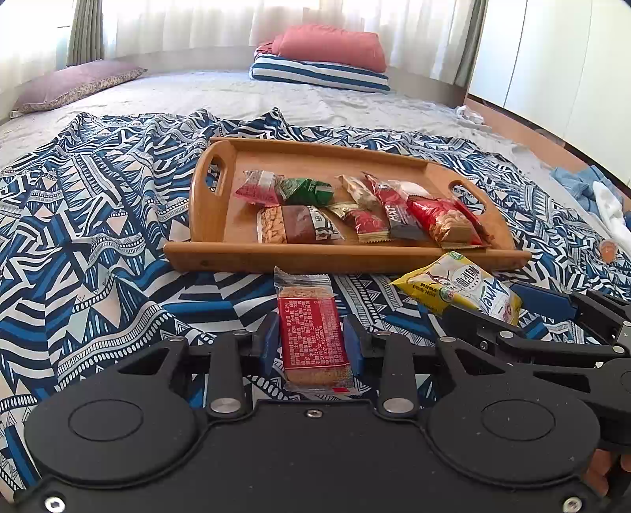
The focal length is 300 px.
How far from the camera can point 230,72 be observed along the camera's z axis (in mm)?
1250

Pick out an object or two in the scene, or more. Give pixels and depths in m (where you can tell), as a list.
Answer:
- wooden tray (221, 233): 0.248 m
- purple pillow (75, 83)

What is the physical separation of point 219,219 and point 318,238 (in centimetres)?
9.2

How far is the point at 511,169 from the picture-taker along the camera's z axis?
0.623 metres

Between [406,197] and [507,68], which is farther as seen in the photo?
[507,68]

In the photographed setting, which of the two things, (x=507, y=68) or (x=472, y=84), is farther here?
(x=472, y=84)

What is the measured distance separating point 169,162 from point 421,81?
1702 mm

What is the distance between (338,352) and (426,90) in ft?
6.177

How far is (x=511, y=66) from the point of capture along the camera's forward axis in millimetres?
983

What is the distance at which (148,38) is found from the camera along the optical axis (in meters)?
1.121

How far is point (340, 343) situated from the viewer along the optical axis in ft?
0.466

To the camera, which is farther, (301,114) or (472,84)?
(472,84)

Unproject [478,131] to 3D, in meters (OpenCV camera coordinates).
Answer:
(0.644, -0.459, 0.959)

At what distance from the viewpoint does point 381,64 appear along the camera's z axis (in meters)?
1.176

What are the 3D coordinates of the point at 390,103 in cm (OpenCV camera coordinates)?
(29.9, -57.0, 103.5)

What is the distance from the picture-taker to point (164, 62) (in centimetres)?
124.2

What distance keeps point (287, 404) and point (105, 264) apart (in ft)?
0.645

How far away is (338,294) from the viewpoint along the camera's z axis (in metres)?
0.225
